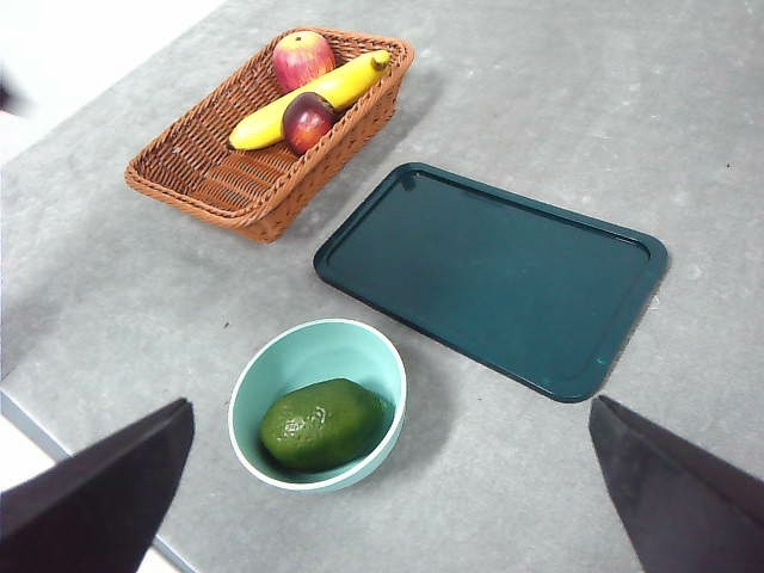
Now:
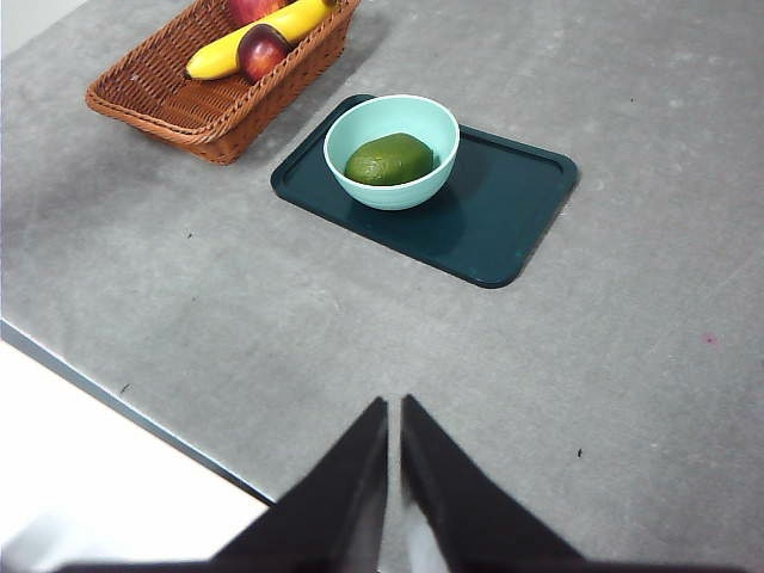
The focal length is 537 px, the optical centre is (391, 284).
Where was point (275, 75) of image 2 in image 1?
[320, 149]
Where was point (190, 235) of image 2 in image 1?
[226, 324]
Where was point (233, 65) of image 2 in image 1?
[278, 133]
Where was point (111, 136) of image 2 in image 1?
[153, 210]
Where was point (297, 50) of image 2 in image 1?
[344, 120]
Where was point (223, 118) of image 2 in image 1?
[264, 199]
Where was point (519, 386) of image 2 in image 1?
[608, 540]
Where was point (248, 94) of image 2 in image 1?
[291, 171]
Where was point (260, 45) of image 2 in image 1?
[306, 115]
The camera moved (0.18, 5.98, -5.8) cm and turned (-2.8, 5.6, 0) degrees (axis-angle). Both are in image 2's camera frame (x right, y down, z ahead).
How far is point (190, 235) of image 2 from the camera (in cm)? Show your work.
In image 1: (226, 324)
Lens distortion: small
Corrected for the turn = (226, 324) rotated by (2.8, -5.6, 0) degrees = (167, 299)
Shift in y = 299 - 235 = 64 px
Pixels from centre = 299 - 284 = 15 px
Depth = (focal length · move down - pixels from centre · move ahead) / shift = (537 · 5.98 - 15 · (-5.8)) / 64 = (3211.26 - (-87)) / 64 = 3298.26 / 64 = 51.5 cm
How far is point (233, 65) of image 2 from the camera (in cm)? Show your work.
In image 1: (278, 133)
Lens distortion: small
Corrected for the turn = (278, 133) rotated by (2.8, -5.6, 0) degrees = (220, 100)
Shift in y = 100 - 65 = 35 px
Pixels from centre = 100 - 284 = -184 px
Depth = (focal length · move down - pixels from centre · move ahead) / shift = (537 · 5.98 - (-184) · (-5.8)) / 35 = (3211.26 - 1067.2) / 35 = 2144.06 / 35 = 61.3 cm
